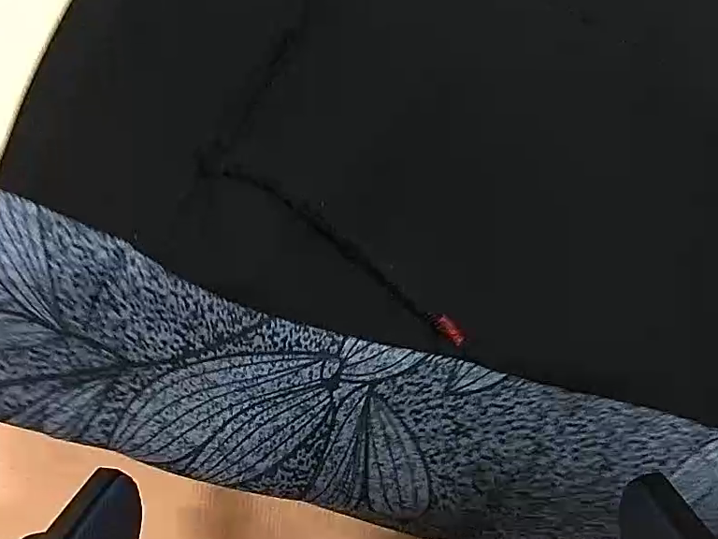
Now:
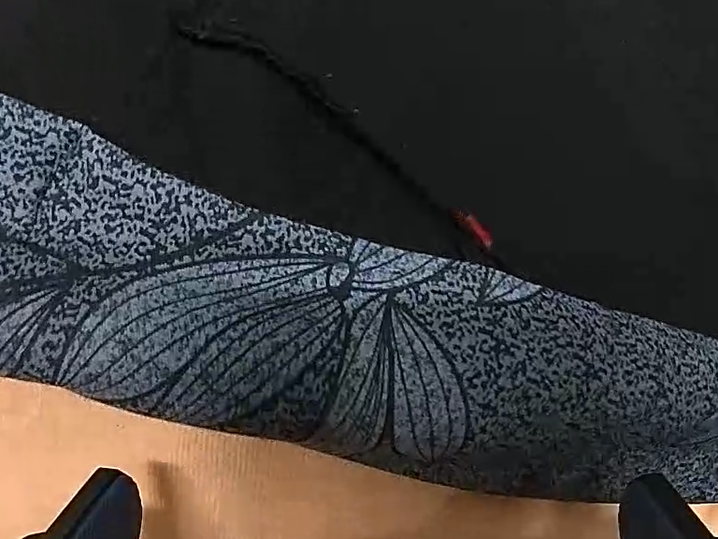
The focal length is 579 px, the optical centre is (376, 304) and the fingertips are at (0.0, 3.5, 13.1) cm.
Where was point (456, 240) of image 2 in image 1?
[434, 339]
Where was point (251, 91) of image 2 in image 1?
[266, 216]
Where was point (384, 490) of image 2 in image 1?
[373, 538]
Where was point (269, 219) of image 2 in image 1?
[276, 323]
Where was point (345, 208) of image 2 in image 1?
[342, 313]
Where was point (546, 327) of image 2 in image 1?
[503, 412]
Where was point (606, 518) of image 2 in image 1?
out of view
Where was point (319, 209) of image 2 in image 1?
[320, 313]
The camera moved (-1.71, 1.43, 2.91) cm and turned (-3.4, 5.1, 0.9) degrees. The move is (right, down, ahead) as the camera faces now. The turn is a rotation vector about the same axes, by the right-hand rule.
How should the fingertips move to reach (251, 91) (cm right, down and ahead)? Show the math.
Match in image 1: (266, 216)
Lens distortion: too large to triangulate
Estimated depth ≈ 11.3 cm
Right of the camera ≈ -2.6 cm
Down from the camera ≈ -4.5 cm
From the fingertips = (right, down, depth) - fingertips = (-2.6, -4.5, 11.3) - (0.0, 3.5, 13.1) = (-2.6, -8.0, -1.8) cm
Between the fingers? no
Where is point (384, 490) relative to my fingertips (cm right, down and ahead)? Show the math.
Match in image 1: (373, 538)
Lens distortion: small
Without the rotation = (373, 538) rotated by (3.4, -5.1, -0.9) degrees = (325, 500)
Disparity in x = 325 - 384 = -59 px
Pixels from centre = 325 - 376 = -51 px
Depth = (focal length × move right - pixels from centre × move ahead) / disparity = (579 × (-1.71) - (-51) × 2.91) / (-59) = (-990.09 - (-148.41)) / (-59) = -841.68 / (-59) = 14.3 cm
Right of the camera ≈ 0.2 cm
Down from the camera ≈ 4.8 cm
From the fingertips = (right, down, depth) - fingertips = (0.2, 4.8, 14.3) - (0.0, 3.5, 13.1) = (0.2, 1.3, 1.2) cm
Between the fingers? maybe
